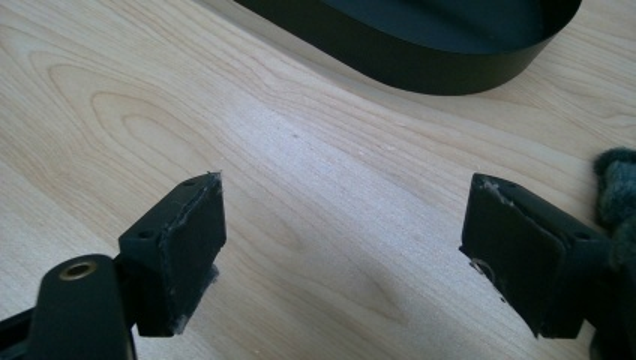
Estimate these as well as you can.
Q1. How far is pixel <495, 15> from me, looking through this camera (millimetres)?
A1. ~199 millimetres

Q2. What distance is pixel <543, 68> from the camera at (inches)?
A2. ~7.3 inches

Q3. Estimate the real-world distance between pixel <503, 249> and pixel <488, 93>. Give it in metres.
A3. ~0.123 metres

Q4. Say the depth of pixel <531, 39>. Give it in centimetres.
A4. ~19.0 centimetres

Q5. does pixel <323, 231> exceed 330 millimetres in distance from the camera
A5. no

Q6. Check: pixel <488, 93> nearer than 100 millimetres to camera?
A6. no

